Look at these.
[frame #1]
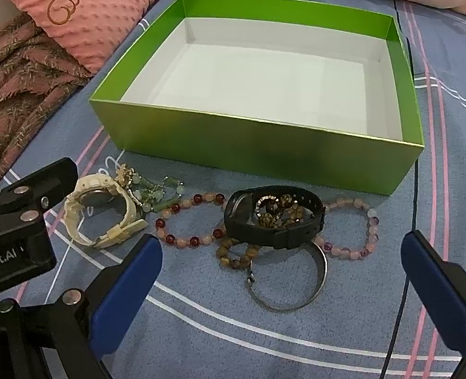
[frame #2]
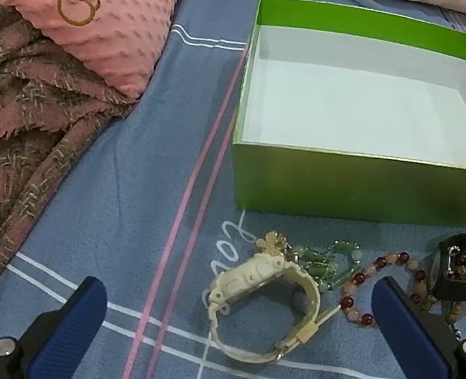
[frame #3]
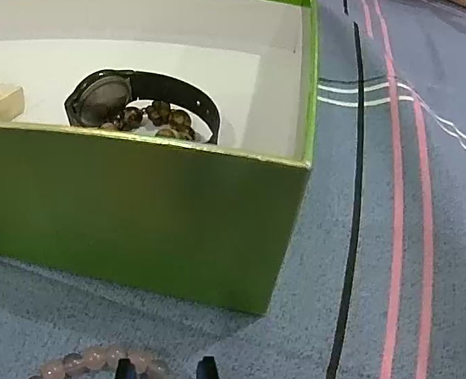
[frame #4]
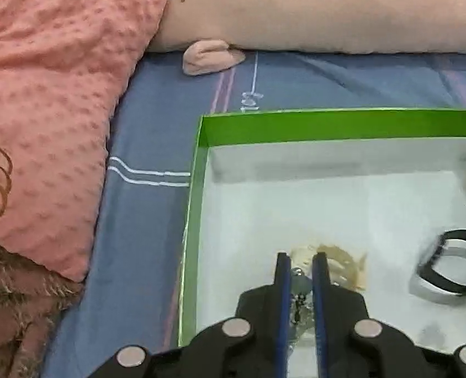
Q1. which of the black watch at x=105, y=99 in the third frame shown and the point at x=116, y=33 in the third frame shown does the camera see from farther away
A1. The point at x=116, y=33 in the third frame shown

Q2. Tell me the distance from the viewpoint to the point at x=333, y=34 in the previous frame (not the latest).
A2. 30.6 cm

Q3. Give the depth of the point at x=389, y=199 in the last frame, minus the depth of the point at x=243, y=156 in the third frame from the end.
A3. 10.2 cm

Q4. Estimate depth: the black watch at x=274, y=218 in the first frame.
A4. 21.8 cm

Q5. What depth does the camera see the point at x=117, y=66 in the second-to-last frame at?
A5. 26.2 cm

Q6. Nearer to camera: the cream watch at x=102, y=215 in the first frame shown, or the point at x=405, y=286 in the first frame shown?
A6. The point at x=405, y=286 in the first frame shown

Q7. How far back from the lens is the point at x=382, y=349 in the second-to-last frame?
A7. 14.3 cm

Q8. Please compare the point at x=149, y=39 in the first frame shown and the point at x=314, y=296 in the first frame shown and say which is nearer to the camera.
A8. The point at x=314, y=296 in the first frame shown

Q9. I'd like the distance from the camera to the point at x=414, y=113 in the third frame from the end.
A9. 29.4 cm

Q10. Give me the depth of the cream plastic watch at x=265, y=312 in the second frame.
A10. 19.9 cm

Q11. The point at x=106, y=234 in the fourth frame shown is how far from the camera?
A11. 29.6 cm

